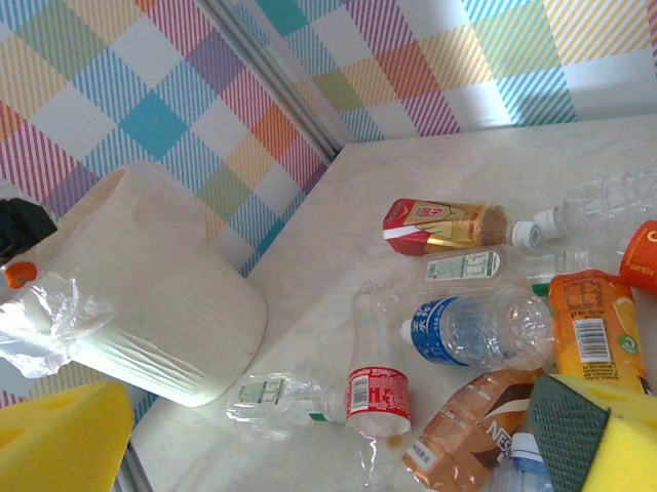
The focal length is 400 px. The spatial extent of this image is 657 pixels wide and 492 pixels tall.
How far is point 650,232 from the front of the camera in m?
0.31

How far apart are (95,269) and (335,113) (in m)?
0.56

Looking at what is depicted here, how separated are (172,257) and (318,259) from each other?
0.24 m

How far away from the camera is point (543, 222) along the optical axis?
1.352 ft

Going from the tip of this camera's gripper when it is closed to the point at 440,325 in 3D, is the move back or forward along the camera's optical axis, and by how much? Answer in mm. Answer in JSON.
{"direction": "forward", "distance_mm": 273}

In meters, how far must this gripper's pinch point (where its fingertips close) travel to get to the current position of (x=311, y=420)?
0.42

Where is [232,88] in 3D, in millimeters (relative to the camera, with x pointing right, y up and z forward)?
(-179, 312, 788)

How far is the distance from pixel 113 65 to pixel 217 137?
0.677 ft

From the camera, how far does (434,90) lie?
2.067 feet

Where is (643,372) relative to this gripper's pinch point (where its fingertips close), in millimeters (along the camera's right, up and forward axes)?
(221, -52, 186)

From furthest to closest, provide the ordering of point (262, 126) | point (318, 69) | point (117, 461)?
point (262, 126), point (318, 69), point (117, 461)

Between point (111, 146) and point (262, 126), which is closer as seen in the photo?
point (111, 146)

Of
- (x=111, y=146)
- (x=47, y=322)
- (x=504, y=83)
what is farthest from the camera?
(x=111, y=146)

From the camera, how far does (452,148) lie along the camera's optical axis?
648 mm

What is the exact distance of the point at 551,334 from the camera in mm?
324

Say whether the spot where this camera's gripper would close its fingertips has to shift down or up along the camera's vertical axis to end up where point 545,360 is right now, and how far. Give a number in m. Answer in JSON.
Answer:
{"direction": "down", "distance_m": 0.056}

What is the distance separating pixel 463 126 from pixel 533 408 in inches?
25.01

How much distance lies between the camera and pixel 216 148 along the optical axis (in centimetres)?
78.4

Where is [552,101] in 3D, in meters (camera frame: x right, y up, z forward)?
(0.303, 0.193, 0.529)

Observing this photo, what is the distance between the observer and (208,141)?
0.77 metres

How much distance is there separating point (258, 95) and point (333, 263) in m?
0.41

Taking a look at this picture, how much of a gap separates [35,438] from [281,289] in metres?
0.62

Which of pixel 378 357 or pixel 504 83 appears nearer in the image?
pixel 378 357

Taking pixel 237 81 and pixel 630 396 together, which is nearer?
pixel 630 396

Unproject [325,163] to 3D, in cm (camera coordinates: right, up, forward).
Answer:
(0.5, 19.7, 94.7)

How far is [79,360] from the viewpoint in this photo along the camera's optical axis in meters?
0.51

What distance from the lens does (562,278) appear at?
1.106ft
